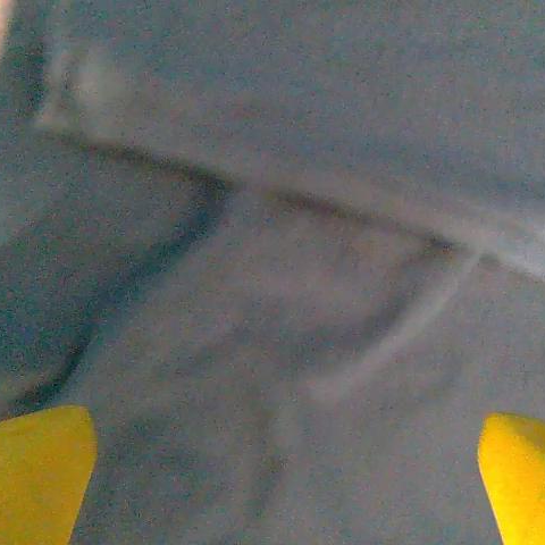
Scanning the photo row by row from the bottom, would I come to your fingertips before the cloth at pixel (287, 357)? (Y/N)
Y.
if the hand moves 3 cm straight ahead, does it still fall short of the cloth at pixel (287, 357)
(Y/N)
Y.
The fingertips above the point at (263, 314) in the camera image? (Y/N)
N.
